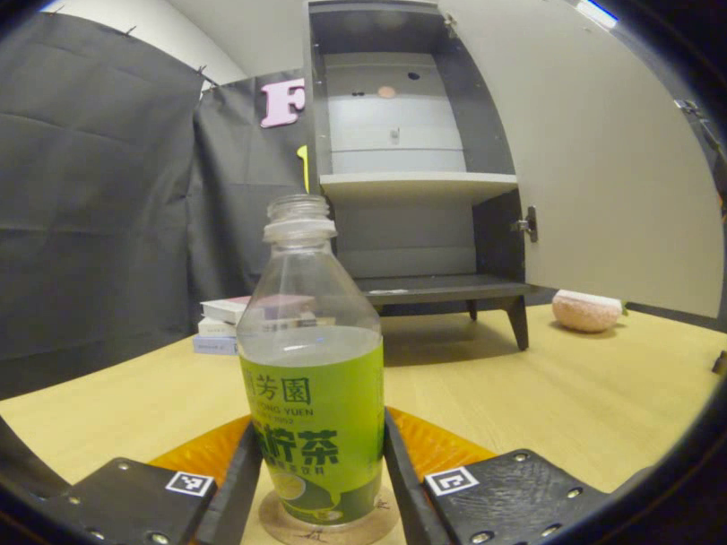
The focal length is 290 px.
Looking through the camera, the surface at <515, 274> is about 46.1 cm away.
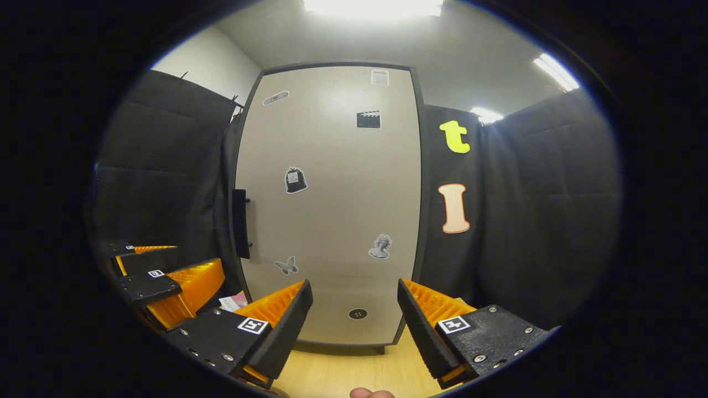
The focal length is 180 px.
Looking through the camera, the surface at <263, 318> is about 7.5 cm away.
